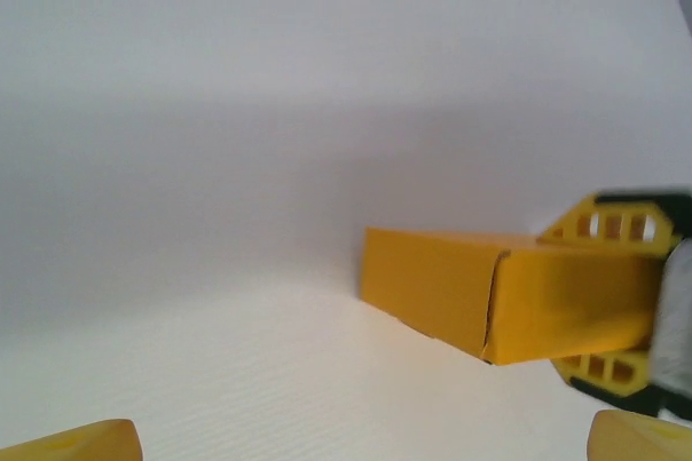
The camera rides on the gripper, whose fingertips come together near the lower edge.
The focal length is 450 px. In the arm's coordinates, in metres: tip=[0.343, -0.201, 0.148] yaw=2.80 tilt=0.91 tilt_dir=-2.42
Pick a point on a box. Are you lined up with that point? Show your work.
Box: at (509, 297)
Spot straight below the gripper: (202, 425)
Error right in the picture ≈ 0.068 m
Error up in the picture ≈ 0.043 m
Picture right, in the arm's axes = (cos(yaw), sin(yaw)) = (cos(2.80), sin(2.80)) = (-0.942, 0.335)
Picture up, in the arm's axes = (-sin(yaw), cos(yaw)) = (-0.335, -0.942)
Move = error right * picture right + error up * picture up = 0.068 * (-0.942, 0.335) + 0.043 * (-0.335, -0.942) = (-0.078, -0.018) m
New position = tip + move = (0.343, -0.201) + (-0.078, -0.018) = (0.265, -0.219) m
Distance to move = sqrt((-0.078)^2 + (-0.018)^2) = 0.080 m
Lined up (within 0.02 m)? 0.080 >= 0.02, so no
